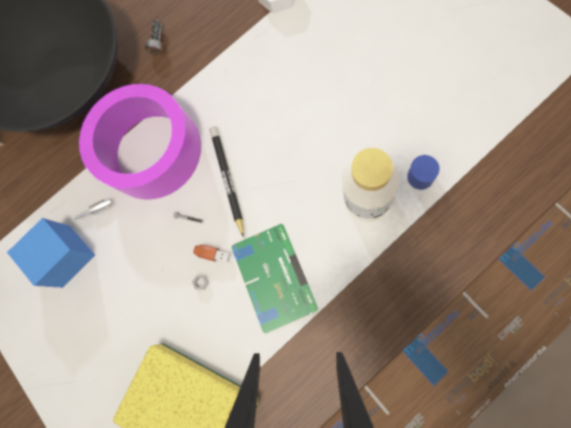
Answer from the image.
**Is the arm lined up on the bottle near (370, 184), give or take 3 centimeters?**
No

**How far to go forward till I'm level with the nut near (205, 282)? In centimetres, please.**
25.5 centimeters

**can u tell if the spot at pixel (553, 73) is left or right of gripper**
Right

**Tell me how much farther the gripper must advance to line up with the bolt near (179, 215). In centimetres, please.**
28.8 centimeters

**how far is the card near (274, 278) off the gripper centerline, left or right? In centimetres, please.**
Left by 2.1 centimeters

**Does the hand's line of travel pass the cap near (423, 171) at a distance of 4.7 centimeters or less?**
No

